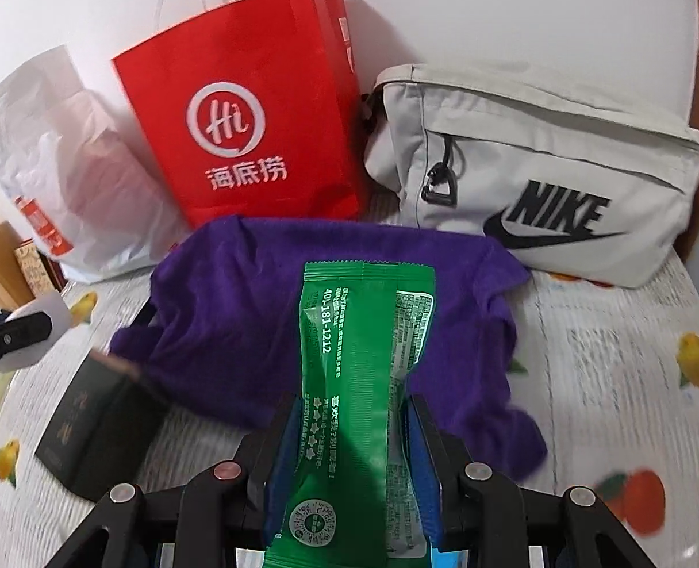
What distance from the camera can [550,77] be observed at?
251 millimetres

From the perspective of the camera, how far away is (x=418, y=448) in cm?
8.7

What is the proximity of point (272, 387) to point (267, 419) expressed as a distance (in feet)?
0.16

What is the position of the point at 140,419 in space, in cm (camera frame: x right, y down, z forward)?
(-17.2, 10.7, 23.7)

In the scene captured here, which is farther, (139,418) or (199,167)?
(199,167)

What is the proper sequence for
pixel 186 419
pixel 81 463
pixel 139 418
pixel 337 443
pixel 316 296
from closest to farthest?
pixel 337 443 → pixel 316 296 → pixel 81 463 → pixel 139 418 → pixel 186 419

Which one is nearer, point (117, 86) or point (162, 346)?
point (162, 346)

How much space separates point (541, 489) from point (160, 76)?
48.5cm

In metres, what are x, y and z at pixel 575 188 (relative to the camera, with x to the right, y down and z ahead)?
(0.191, -0.085, 0.249)

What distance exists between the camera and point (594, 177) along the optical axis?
0.24m

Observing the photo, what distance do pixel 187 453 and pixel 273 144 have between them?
0.970ft

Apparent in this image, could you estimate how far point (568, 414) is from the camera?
8.47 inches

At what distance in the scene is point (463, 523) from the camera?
0.194 feet

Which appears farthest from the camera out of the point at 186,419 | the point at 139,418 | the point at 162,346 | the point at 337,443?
the point at 162,346

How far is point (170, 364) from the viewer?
0.29 meters

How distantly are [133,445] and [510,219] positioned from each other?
0.37 meters

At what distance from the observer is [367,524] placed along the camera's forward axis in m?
0.08

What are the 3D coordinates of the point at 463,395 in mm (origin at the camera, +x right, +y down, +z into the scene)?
(82, 79, 235)

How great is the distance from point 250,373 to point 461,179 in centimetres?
24.4

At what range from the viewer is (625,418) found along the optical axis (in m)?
0.20

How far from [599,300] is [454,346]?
0.544 feet

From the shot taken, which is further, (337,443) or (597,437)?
(597,437)

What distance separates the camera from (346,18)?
31.6 centimetres
